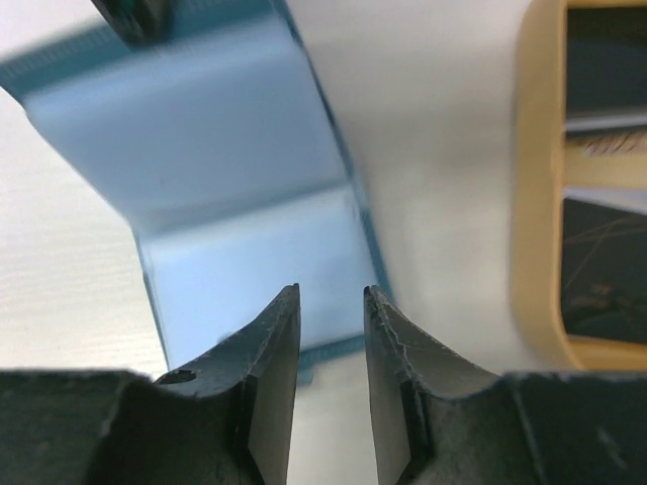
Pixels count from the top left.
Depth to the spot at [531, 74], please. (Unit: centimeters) 18.1 centimeters.
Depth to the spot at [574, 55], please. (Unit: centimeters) 18.7 centimeters.
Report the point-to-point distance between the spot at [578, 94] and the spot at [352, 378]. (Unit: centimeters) 15.8 centimeters.
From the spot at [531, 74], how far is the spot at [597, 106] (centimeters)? 3.2 centimeters.
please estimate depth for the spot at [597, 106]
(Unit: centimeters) 18.2 centimeters.
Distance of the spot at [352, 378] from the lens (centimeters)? 19.6 centimeters.
